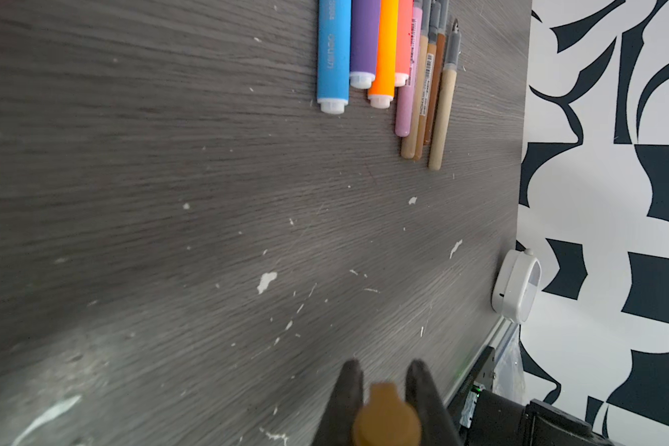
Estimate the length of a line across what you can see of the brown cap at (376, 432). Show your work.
Physical span ≈ 1.3 cm
Endpoints: (352, 430), (420, 437)
Span in the image = √((420 - 352)² + (437 - 430)²) = 68 px
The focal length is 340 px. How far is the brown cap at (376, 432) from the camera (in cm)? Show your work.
Depth = focal length · physical span / span in the image = 340 · 1.3 / 68 = 6.5 cm
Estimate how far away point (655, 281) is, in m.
0.54
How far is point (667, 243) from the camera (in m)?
0.53
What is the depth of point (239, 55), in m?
0.13
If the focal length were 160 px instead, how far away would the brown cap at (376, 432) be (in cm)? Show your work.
Depth = focal length · physical span / span in the image = 160 · 1.3 / 68 = 3.1 cm
